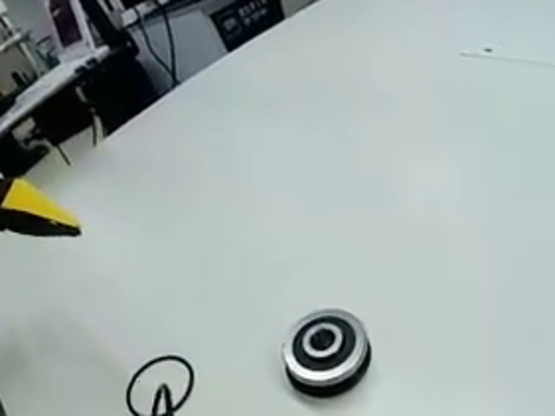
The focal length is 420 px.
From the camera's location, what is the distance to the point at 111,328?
0.874 ft

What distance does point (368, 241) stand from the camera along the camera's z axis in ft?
0.862

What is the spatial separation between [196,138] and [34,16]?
546.6 centimetres

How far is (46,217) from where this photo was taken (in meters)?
0.194

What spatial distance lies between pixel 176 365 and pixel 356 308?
0.108 metres

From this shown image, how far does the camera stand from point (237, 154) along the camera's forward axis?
41.0 cm

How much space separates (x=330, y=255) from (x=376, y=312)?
55mm

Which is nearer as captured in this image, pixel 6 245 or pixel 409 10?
pixel 6 245

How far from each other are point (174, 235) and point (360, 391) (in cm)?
20.6

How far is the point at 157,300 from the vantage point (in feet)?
0.906

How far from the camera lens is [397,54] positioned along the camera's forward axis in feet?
1.631

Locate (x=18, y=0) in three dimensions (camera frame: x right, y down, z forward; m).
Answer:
(-3.108, -2.856, 4.206)

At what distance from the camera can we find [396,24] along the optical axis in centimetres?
60.0

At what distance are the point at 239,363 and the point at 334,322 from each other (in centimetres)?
5.9

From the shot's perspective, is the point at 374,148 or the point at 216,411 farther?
the point at 374,148

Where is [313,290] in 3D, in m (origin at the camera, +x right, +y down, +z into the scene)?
(0.022, 0.048, 0.245)

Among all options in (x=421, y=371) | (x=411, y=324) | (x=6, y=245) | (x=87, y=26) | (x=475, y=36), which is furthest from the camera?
(x=87, y=26)

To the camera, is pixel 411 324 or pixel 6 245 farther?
pixel 6 245

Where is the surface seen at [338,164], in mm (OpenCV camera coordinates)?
(51, -35, 341)

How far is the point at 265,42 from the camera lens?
2.417 ft

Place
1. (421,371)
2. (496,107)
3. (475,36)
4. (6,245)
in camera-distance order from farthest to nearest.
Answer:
1. (475,36)
2. (6,245)
3. (496,107)
4. (421,371)

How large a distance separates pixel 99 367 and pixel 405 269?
201 millimetres

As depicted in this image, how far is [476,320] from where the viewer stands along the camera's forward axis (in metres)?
0.194
